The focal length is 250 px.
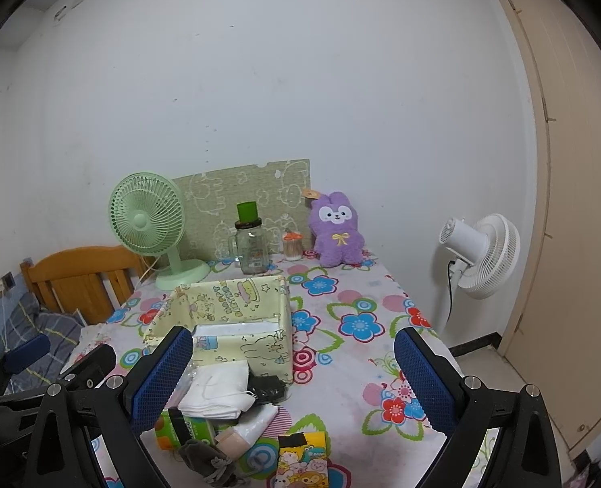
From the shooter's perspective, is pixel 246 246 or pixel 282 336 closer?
pixel 282 336

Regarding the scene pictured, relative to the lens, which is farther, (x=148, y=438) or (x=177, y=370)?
(x=148, y=438)

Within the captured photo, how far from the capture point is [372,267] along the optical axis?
0.62 metres

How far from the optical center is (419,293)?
879 mm

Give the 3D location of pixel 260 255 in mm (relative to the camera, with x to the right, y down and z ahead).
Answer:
(-105, 29, 645)

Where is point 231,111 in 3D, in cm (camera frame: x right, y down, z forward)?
(-19.7, -39.5, 63.7)

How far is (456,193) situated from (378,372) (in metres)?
0.75

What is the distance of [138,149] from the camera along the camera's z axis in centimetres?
63.7

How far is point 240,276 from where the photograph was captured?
65.0 cm

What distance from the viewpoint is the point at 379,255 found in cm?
81.5

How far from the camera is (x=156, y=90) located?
579mm

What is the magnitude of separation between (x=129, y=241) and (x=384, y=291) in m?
0.62

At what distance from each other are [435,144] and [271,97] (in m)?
0.55

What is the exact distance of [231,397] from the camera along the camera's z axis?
0.669 ft

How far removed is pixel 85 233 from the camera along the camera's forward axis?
0.69m

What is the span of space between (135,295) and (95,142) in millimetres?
571

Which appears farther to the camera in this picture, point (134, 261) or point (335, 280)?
point (134, 261)
